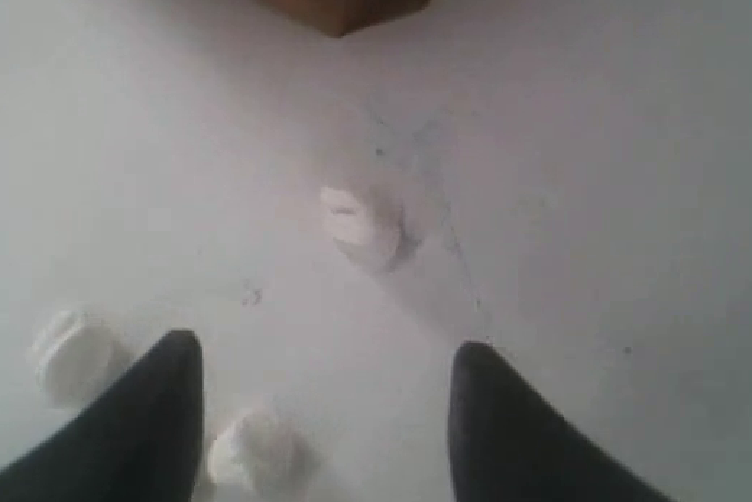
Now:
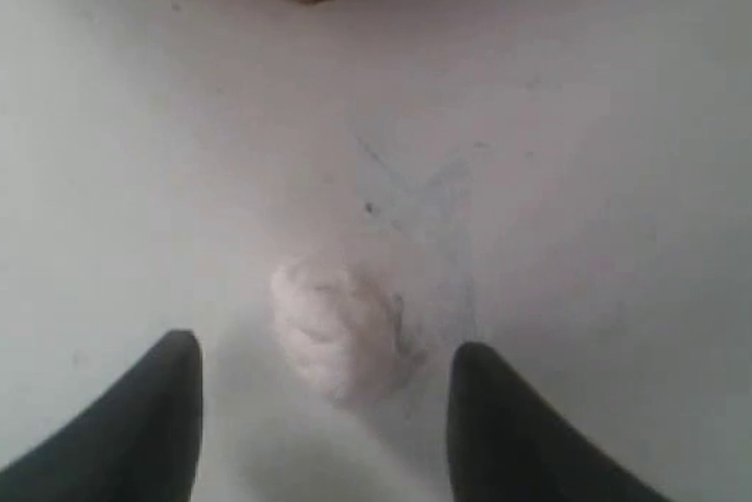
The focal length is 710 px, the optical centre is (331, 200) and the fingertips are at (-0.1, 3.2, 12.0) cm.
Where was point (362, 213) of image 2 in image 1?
[374, 155]
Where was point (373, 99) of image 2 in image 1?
[379, 88]
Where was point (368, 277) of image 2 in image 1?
[379, 192]
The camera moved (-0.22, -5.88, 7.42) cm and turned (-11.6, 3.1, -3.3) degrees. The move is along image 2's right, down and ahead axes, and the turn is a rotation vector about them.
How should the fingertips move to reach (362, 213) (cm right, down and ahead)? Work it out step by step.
In image 1: (374, 155)
Lens distortion: small
Without the rotation = (374, 155) rotated by (11.6, -3.1, 3.3) degrees = (343, 9)
Shift in y = 9 - 213 = -204 px
Pixels from centre = 9 - 200 = -191 px
Depth = (focal length * move down - pixels from centre * move ahead) / shift = (710 * (-5.88) - (-191) * 7.42) / (-204) = (-4174.8 - (-1417.22)) / (-204) = -2757.58 / (-204) = 13.5 cm
Right of the camera = (x - centre x) * depth / focal length = (362 - 331) * 13.5 / 710 = 0.6 cm
Down from the camera = (y - centre y) * depth / focal length = (213 - 200) * 13.5 / 710 = 0.2 cm
Offset = (right, down, depth) - fingertips = (0.6, 0.2, 13.5) - (-0.1, 3.2, 12.0) = (0.7, -3.0, 1.5) cm
Would the fingertips close on that exact spot? no
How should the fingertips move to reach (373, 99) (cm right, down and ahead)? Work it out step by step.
In image 1: (379, 88)
Lens distortion: small
Without the rotation = (379, 88) rotated by (11.6, -3.1, 3.3) degrees = (353, -64)
Shift in y = -64 - 99 = -163 px
Pixels from centre = -64 - 200 = -264 px
Depth = (focal length * move down - pixels from centre * move ahead) / shift = (710 * (-5.88) - (-264) * 7.42) / (-163) = (-4174.8 - (-1958.88)) / (-163) = -2215.92 / (-163) = 13.6 cm
Right of the camera = (x - centre x) * depth / focal length = (373 - 331) * 13.6 / 710 = 0.8 cm
Down from the camera = (y - centre y) * depth / focal length = (99 - 200) * 13.6 / 710 = -1.9 cm
Offset = (right, down, depth) - fingertips = (0.8, -1.9, 13.6) - (-0.1, 3.2, 12.0) = (0.9, -5.1, 1.6) cm
Would the fingertips close on that exact spot? no
